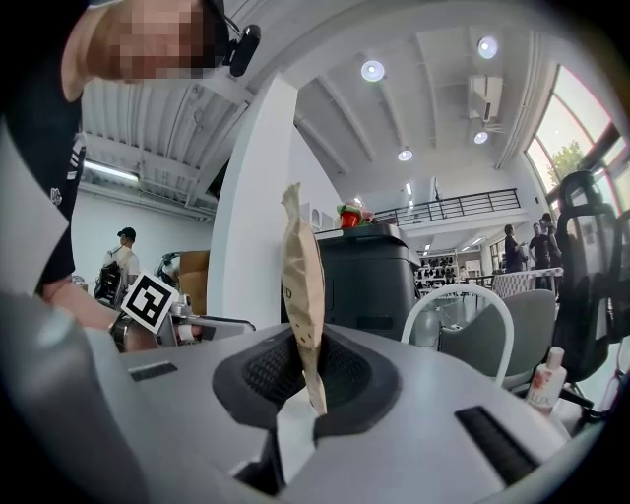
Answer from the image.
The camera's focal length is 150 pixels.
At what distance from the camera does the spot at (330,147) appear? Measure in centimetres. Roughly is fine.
470 cm

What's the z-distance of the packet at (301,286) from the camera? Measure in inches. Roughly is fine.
3 in

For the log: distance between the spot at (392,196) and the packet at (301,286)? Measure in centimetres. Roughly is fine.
670 cm

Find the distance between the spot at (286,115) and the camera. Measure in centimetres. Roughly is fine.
76 cm

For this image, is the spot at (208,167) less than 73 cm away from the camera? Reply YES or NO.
NO

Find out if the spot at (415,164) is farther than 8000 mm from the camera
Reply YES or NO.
NO

